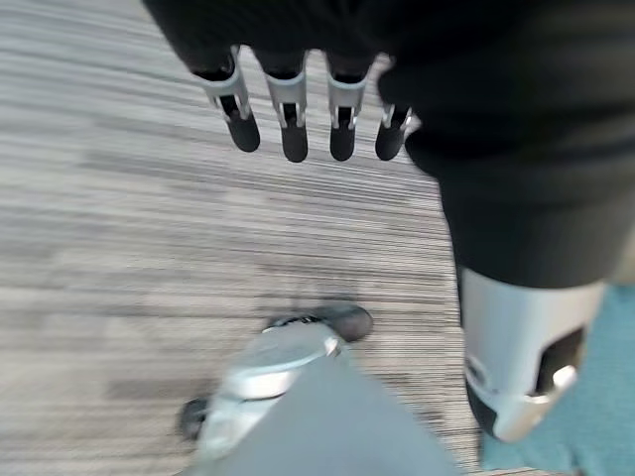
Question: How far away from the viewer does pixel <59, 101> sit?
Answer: 0.516 m

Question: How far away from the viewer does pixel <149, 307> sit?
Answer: 0.497 m

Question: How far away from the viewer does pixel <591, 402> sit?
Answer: 0.481 m

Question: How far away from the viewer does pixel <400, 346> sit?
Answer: 0.582 m

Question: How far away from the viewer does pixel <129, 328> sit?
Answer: 0.488 m

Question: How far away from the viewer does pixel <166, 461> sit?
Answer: 0.476 m

